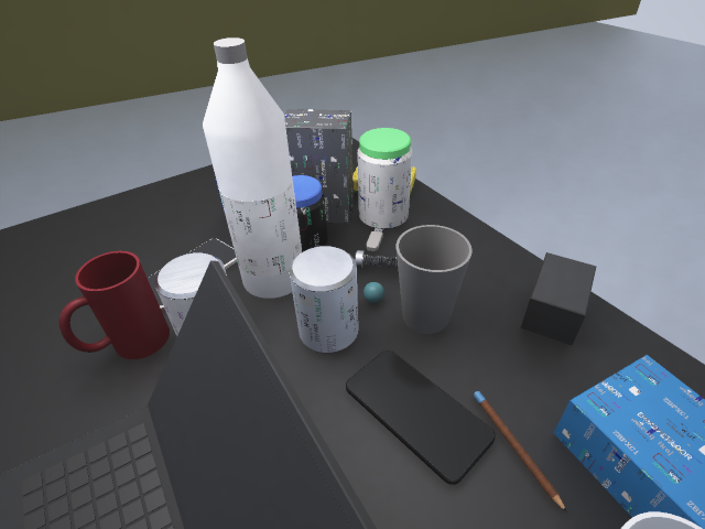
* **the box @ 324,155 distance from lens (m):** 0.67
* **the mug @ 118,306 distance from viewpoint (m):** 0.49
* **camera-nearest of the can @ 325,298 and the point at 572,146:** can @ 325,298
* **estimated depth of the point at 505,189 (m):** 2.28
